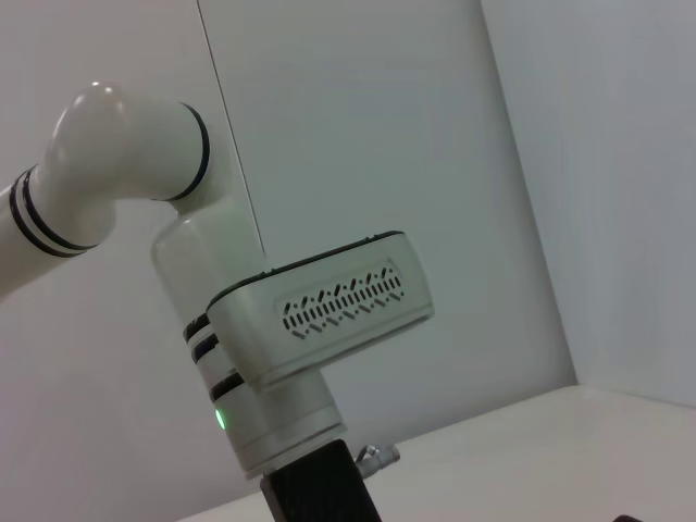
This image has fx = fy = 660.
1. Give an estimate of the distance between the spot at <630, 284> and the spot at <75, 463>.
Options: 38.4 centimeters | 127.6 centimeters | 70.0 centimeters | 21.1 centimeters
70.0 centimeters
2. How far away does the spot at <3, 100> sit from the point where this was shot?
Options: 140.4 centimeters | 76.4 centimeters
76.4 centimeters
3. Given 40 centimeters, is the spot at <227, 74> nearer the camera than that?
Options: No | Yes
No
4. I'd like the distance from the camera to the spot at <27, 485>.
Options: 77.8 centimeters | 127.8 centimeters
77.8 centimeters
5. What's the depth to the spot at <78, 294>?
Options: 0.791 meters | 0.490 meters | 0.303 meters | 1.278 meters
0.791 meters
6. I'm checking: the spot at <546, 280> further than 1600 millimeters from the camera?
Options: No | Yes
No
